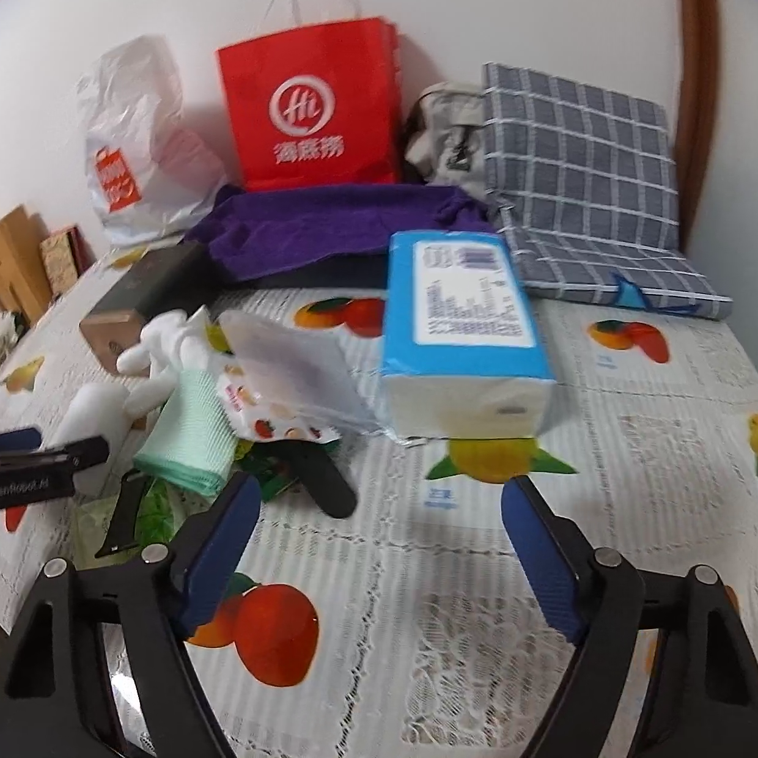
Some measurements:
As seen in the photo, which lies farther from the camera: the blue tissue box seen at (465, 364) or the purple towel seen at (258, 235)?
The purple towel is more distant.
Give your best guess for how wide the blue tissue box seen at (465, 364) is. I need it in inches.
Maybe 3.4 inches.
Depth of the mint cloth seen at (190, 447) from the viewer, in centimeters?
16.8 centimeters, roughly.
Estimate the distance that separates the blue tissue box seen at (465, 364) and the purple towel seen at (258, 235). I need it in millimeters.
It comes to 367 millimeters.
